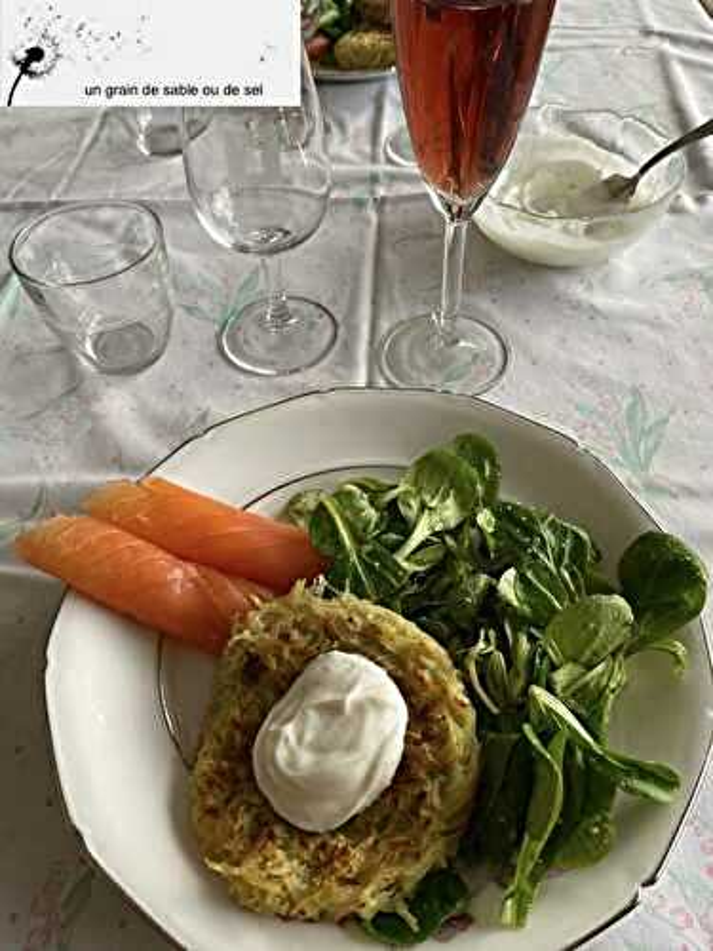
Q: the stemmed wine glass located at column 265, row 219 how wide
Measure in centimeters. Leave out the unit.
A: 6.1
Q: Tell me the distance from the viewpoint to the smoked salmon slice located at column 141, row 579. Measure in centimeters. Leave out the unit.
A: 64.4
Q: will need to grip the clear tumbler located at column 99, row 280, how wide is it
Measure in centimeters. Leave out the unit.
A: 7.4
